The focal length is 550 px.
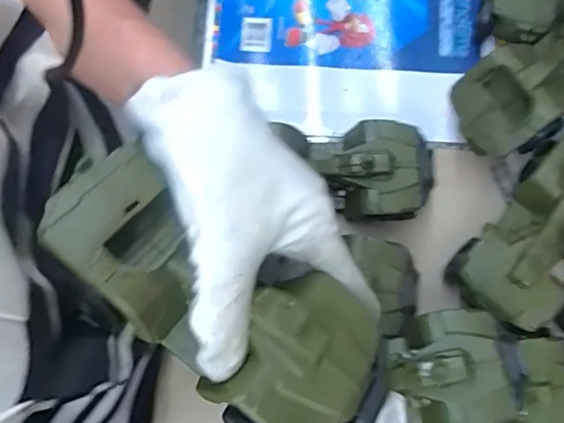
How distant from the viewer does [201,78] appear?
0.860 ft

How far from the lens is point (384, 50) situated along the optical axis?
1.716 feet

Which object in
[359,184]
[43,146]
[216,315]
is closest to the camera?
[216,315]

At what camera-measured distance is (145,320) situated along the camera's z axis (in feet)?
0.890

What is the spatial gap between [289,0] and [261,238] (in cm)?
35.4

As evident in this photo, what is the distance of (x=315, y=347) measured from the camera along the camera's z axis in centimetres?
25.9

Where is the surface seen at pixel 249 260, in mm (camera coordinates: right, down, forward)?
(-15, 23, 262)

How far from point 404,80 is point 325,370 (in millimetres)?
335

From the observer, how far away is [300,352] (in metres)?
0.257

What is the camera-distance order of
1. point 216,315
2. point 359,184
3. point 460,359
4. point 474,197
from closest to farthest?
1. point 216,315
2. point 460,359
3. point 359,184
4. point 474,197

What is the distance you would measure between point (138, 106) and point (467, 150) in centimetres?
34.1

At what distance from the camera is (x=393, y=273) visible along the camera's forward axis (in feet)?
1.425

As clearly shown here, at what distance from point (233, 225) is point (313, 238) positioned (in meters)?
0.047

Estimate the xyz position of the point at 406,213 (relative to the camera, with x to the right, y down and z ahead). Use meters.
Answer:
(0.106, 0.002, 0.463)

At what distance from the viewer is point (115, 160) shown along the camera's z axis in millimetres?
284

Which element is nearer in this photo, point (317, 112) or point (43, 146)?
point (43, 146)

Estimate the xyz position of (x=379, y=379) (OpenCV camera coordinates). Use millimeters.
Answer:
(51, 87, 289)

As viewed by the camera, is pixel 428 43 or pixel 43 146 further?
pixel 428 43

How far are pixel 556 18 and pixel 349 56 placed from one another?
7.36 inches

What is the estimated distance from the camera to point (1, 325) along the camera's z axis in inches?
9.69

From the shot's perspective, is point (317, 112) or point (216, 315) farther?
point (317, 112)

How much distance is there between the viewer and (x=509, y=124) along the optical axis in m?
0.439

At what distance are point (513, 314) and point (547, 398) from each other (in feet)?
0.207
